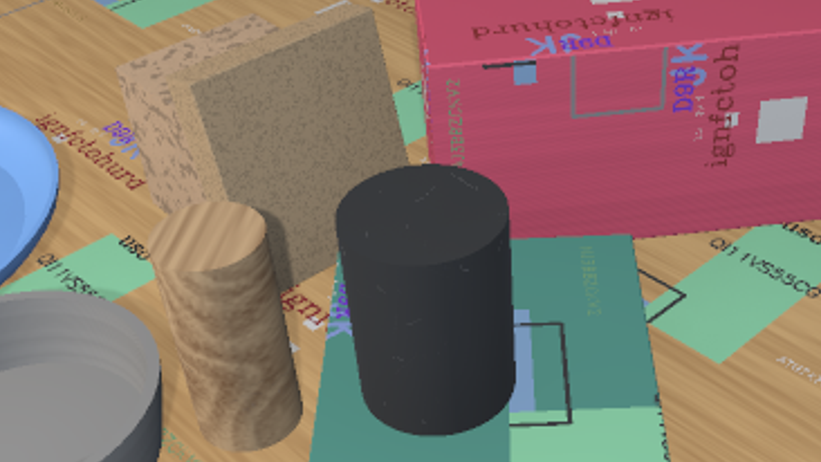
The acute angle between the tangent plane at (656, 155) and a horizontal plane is 90 degrees.
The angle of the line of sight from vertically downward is 54 degrees.
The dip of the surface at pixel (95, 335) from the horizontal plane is 79 degrees.
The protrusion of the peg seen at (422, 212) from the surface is 2.3 in.
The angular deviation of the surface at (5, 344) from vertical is 12 degrees.
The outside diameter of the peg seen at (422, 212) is 1.8 in.
